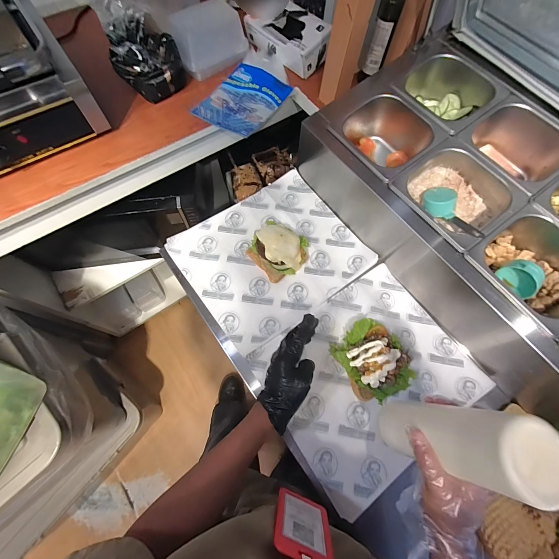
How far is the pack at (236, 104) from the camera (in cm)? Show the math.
Endpoints: (268, 72), (219, 128)
Real span ≈ 17.8 cm
Span in pixels = √((268 − 219)² + (128 − 72)²) = 74 px
Focal length ≈ 280 px
Depth = focal length × real span ÷ span in pixels = 280 × 17.8 ÷ 74 = 67.4 cm
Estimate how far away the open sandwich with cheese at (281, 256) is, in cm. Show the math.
Endpoints: (257, 229), (295, 274)
Real span ≈ 12.2 cm
Span in pixels = √((295 − 257)² + (274 − 229)²) = 59 px
Depth = focal length × real span ÷ span in pixels = 280 × 12.2 ÷ 59 = 57.9 cm
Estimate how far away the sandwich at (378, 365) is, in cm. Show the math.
Endpoints: (354, 322), (397, 393)
Real span ≈ 15.1 cm
Span in pixels = √((397 − 354)² + (393 − 322)²) = 83 px
Depth = focal length × real span ÷ span in pixels = 280 × 15.1 ÷ 83 = 50.9 cm
